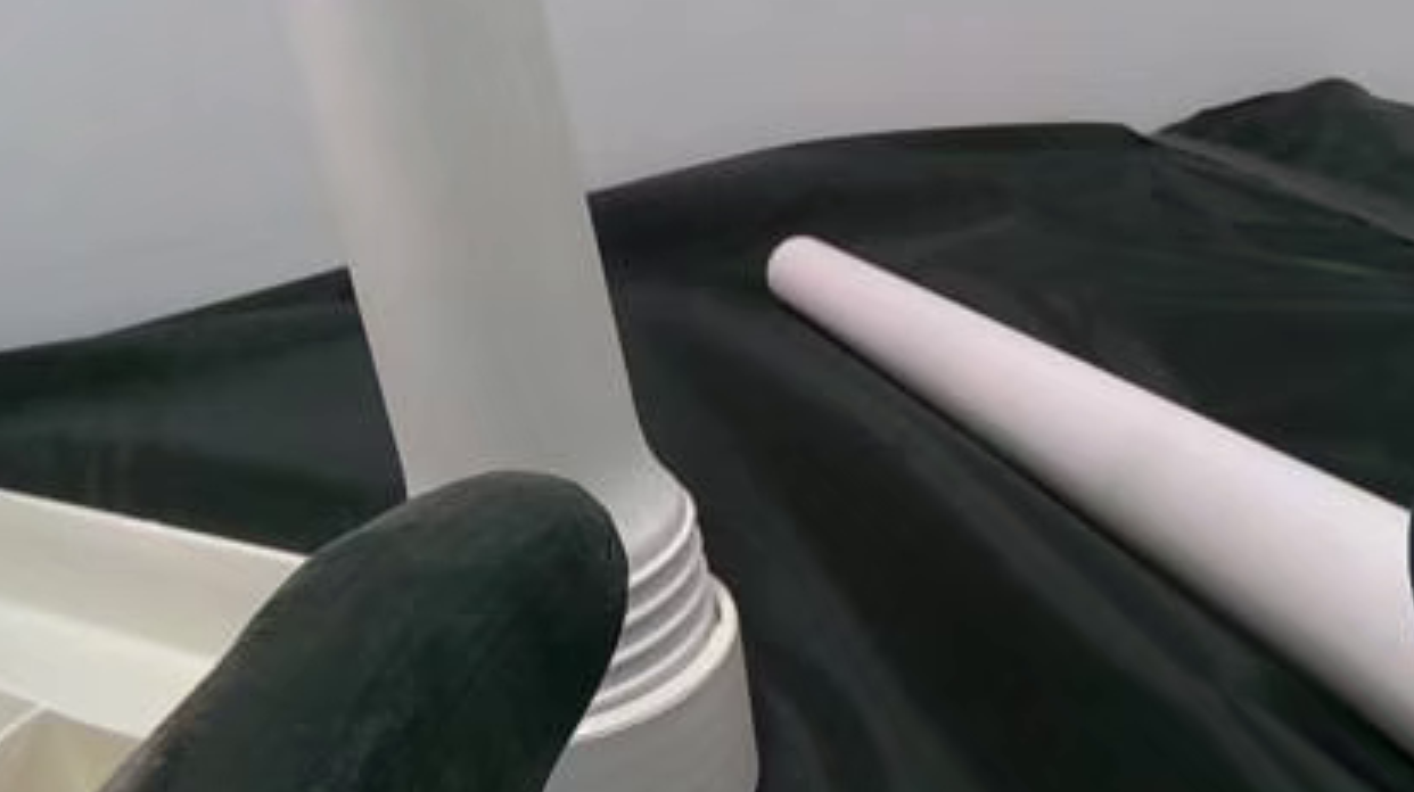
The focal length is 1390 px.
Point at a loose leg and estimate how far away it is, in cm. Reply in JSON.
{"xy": [1180, 503], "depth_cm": 30.0}
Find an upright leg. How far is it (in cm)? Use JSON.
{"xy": [411, 90], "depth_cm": 21.0}
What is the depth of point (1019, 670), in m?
0.295
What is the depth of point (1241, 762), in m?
0.253
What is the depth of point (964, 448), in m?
0.385
